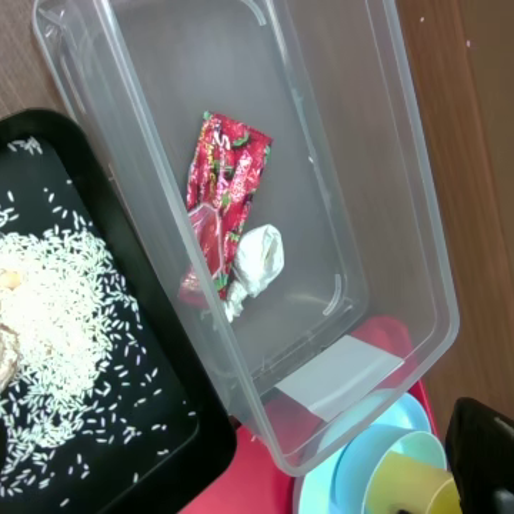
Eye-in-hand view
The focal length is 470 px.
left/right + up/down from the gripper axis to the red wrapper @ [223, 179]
0.3 cm to the left and 2.5 cm down.

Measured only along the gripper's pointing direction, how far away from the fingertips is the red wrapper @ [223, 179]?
25.7 cm.

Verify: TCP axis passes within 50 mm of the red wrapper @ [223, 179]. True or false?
True.

